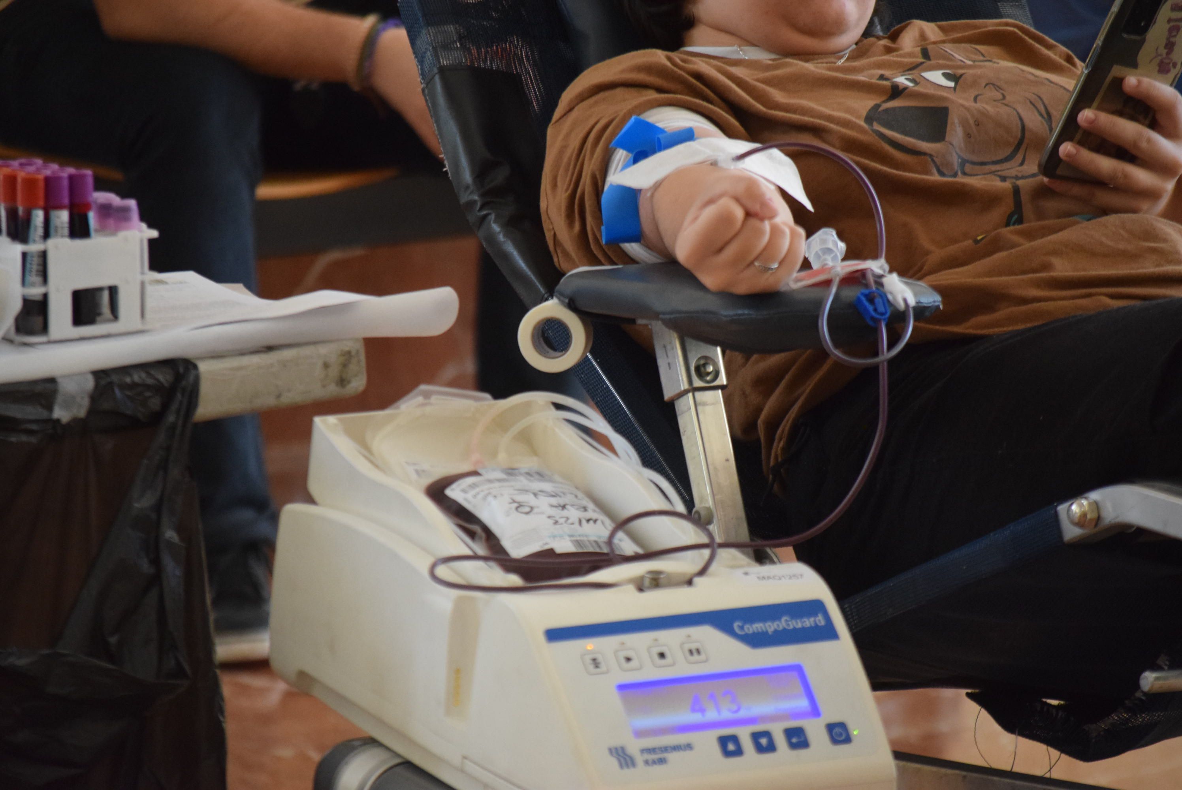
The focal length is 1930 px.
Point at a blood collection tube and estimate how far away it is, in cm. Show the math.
Position in the image: (32, 258)
Edges: (31, 173), (33, 333)
Size in the image = sqrt((33 - 31)^2 + (333 - 173)^2) = 160 px
Physical size: about 10.2 cm
Distance = focal length * physical size / size in the image = 1930 * 10.2 / 160 = 123.0 cm
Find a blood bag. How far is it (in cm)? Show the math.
Position in the image: (527, 519)
Edges: (428, 486), (638, 552)
Size in the image = sqrt((638 - 428)^2 + (552 - 486)^2) = 220 px
Physical size: about 14.1 cm
Distance = focal length * physical size / size in the image = 1930 * 14.1 / 220 = 123.7 cm
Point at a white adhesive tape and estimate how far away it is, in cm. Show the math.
Position in the image: (540, 345)
Edges: (518, 326), (589, 350)
Size in the image = sqrt((589 - 518)^2 + (350 - 326)^2) = 75 px
Physical size: about 4.9 cm
Distance = focal length * physical size / size in the image = 1930 * 4.9 / 75 = 126.1 cm
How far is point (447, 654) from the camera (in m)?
1.119
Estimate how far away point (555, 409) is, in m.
1.379
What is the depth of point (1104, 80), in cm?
134.7
